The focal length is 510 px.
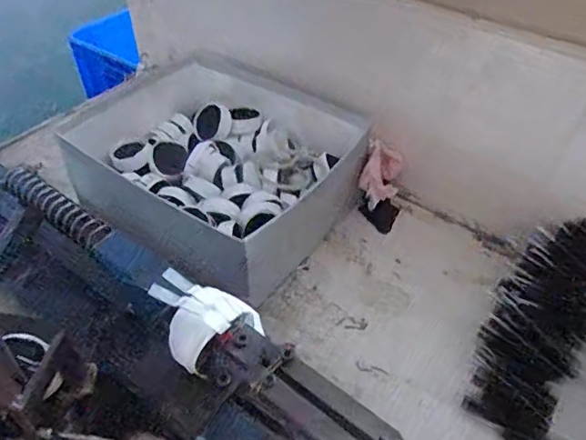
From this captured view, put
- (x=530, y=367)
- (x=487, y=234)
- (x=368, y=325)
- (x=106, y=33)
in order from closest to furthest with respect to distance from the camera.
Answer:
(x=530, y=367)
(x=368, y=325)
(x=487, y=234)
(x=106, y=33)

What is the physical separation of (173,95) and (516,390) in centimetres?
57.9

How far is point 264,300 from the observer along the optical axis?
57.9cm

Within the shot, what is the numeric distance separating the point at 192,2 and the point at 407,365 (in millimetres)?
577

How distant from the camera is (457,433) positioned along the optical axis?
0.477 meters

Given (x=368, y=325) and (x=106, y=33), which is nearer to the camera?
(x=368, y=325)

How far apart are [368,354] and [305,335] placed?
0.229 feet

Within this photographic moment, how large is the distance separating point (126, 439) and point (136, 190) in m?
0.294

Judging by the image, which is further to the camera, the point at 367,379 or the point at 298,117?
the point at 298,117

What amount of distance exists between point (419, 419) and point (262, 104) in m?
0.477

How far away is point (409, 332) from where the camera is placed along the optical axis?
55.9 centimetres

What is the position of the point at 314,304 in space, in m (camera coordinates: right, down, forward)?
(0.024, 0.096, 0.585)

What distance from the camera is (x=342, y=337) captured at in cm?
55.4

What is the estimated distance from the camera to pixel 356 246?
640 mm

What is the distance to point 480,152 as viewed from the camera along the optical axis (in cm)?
63.8

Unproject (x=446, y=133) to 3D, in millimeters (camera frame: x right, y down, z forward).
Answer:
(191, -108, 642)

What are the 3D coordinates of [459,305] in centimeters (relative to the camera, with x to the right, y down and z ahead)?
(19.0, 9.7, 58.6)

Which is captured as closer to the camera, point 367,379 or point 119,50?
point 367,379

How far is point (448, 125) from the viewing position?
2.090ft

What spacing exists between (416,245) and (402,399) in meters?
0.218

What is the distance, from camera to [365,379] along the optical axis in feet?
1.697

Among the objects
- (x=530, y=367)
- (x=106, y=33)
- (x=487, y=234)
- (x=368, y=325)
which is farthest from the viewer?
(x=106, y=33)

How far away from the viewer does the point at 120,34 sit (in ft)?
4.704
